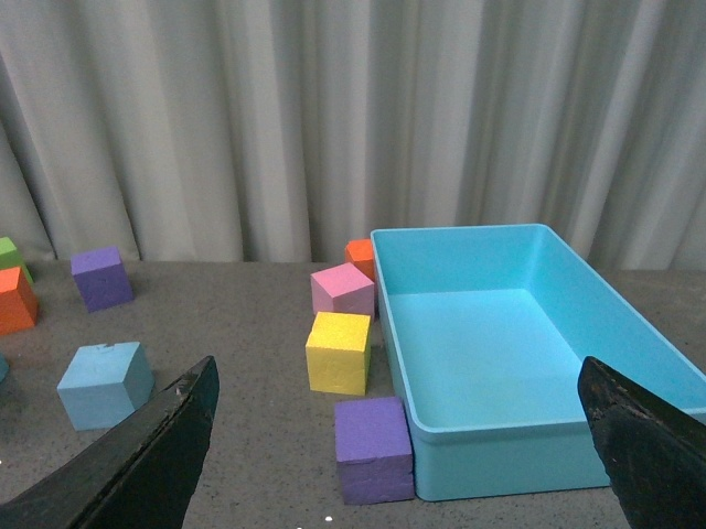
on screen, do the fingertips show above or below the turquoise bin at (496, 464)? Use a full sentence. The fingertips appear above the turquoise bin at (496, 464) in the picture.
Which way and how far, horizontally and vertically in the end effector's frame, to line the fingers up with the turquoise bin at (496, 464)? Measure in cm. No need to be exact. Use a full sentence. In the gripper's frame, pointing the fingers straight at the turquoise bin at (496, 464) calls for a shift of 10 cm to the right and 23 cm down.
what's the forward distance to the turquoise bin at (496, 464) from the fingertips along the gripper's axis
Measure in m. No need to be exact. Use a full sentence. The turquoise bin at (496, 464) lies ahead of the gripper tips, along the gripper axis, by 0.14 m.
